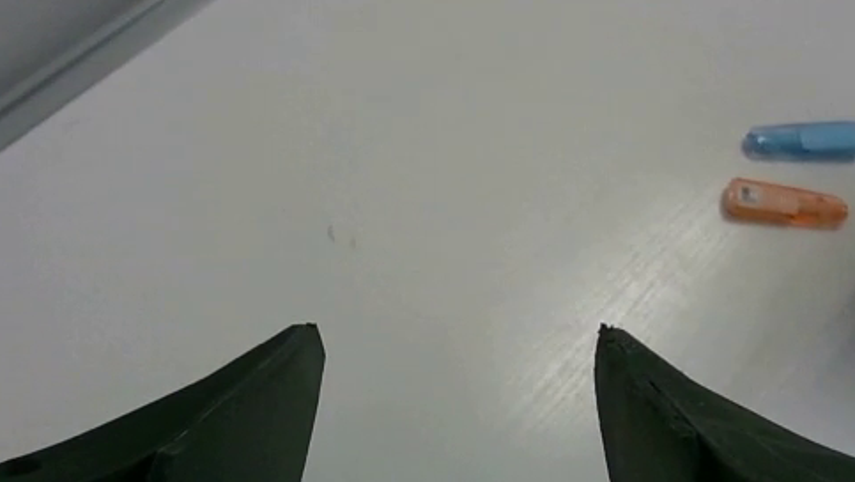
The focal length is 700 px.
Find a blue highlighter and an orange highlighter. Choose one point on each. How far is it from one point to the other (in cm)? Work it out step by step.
Blue highlighter: at (839, 139), depth ≈ 49.8 cm
Orange highlighter: at (749, 201), depth ≈ 47.9 cm
Offset in the image plane ≈ 8.7 cm
Depth offset = 49.8 - 47.9 = 1.9 cm
Distance = sqrt(offset in the image plane^2 + depth offset^2) = sqrt(8.7^2 + 1.9^2) = 8.9 cm
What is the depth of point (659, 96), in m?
0.520
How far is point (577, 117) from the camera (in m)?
0.513
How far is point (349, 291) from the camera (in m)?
0.464
